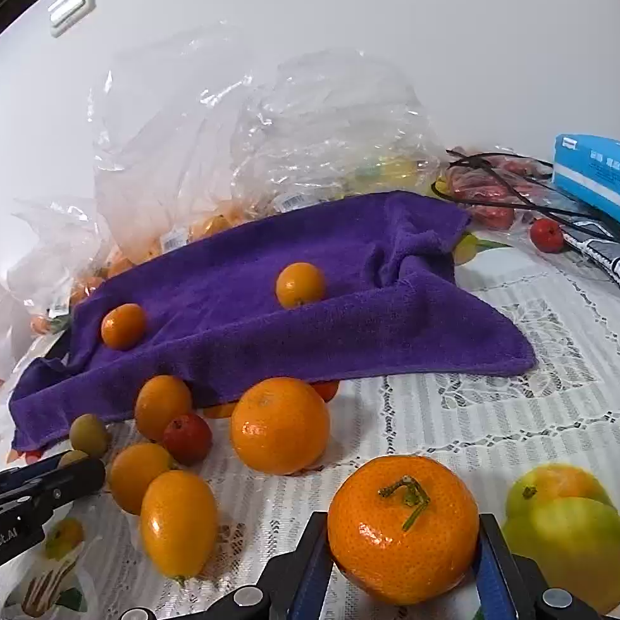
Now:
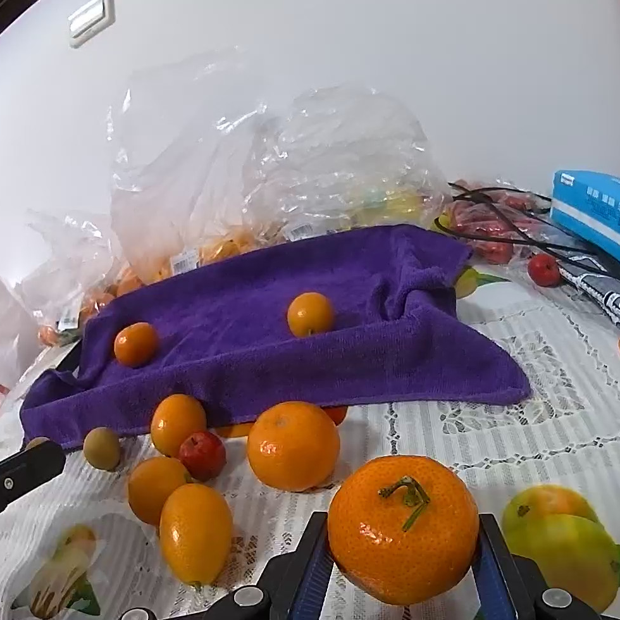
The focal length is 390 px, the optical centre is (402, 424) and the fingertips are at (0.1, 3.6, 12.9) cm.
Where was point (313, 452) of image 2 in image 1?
[301, 431]
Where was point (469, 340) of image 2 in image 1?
[468, 307]
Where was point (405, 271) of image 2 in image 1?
[399, 237]
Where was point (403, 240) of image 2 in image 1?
[398, 207]
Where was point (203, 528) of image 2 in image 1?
[186, 517]
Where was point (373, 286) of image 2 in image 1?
[367, 255]
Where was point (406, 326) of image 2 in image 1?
[400, 293]
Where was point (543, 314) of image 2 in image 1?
[547, 281]
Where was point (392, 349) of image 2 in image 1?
[386, 318]
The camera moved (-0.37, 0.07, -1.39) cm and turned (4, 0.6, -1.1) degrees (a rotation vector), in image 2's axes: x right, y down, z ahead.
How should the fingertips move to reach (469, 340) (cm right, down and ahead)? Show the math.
Same point in image 1: (468, 307)
Lens distortion: small
With the camera's turn undone = (468, 307) rotated by (-4, -0.6, 1.1) degrees = (465, 338)
Parallax in x = 465 - 469 = -4 px, too small to triangulate
Estimated depth ≈ 19.2 cm
Right of the camera = (x - centre x) × depth / focal length = (469 - 402) × 19.2 / 390 = 3.3 cm
Down from the camera = (y - centre y) × depth / focal length = (340 - 424) × 19.2 / 390 = -4.1 cm
From the fingertips = (right, down, depth) - fingertips = (3.3, -4.1, 19.2) - (0.1, 3.6, 12.9) = (3.2, -7.7, 6.3) cm
Would closing now pinch that exact spot? no
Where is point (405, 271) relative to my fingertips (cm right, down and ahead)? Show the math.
Same point in image 1: (399, 237)
Lens distortion: too large to triangulate
Estimated depth ≈ 23.5 cm
Right of the camera ≈ 0.2 cm
Down from the camera ≈ -9.7 cm
From the fingertips = (right, down, depth) - fingertips = (0.2, -9.7, 23.5) - (0.1, 3.6, 12.9) = (0.1, -13.3, 10.6) cm
Would closing now pinch that exact spot? no
